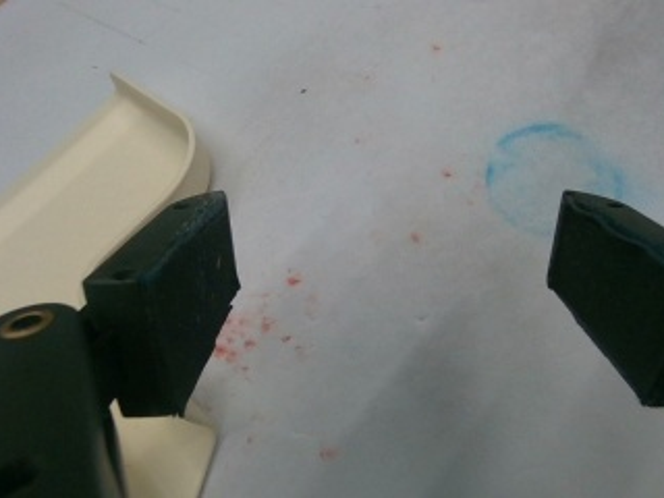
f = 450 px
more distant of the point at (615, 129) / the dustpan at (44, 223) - The dustpan at (44, 223)
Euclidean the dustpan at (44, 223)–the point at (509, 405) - 20.7 cm
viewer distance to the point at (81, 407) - 5.9 cm
